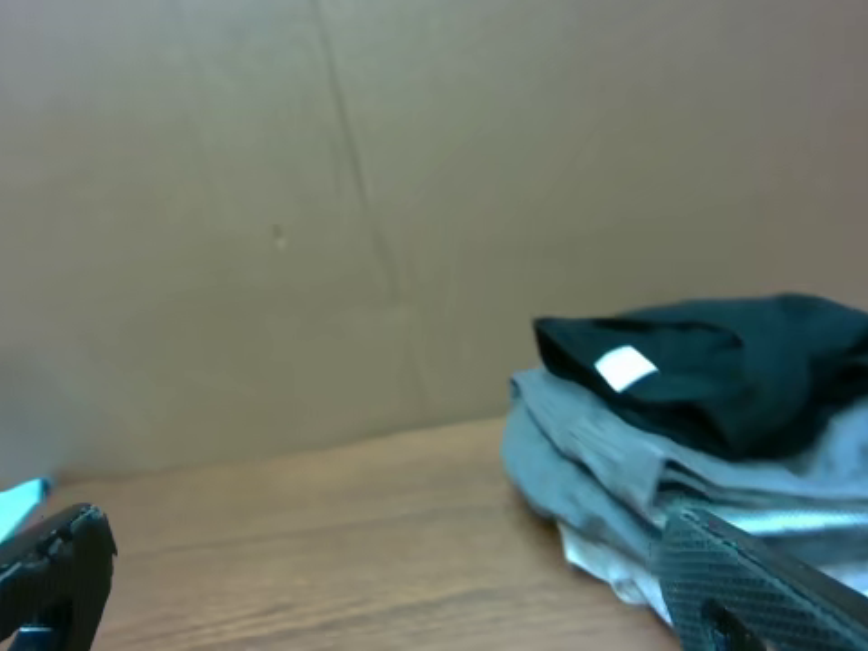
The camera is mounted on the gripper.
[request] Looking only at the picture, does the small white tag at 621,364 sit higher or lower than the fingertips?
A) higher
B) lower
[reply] A
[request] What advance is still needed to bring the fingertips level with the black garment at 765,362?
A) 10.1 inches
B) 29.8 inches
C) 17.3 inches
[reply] A
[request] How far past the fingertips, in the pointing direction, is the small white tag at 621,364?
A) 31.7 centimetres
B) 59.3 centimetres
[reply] A
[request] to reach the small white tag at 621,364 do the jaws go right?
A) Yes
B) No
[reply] A
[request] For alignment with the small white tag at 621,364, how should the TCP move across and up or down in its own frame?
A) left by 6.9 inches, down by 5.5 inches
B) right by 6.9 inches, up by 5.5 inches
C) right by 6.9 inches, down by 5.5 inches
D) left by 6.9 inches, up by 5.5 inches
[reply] C
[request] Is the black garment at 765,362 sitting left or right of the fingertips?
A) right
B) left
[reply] A
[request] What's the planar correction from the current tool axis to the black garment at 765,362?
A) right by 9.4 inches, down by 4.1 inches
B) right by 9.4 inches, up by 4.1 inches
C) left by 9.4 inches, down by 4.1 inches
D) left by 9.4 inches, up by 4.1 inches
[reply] A
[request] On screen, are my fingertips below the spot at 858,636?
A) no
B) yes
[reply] A
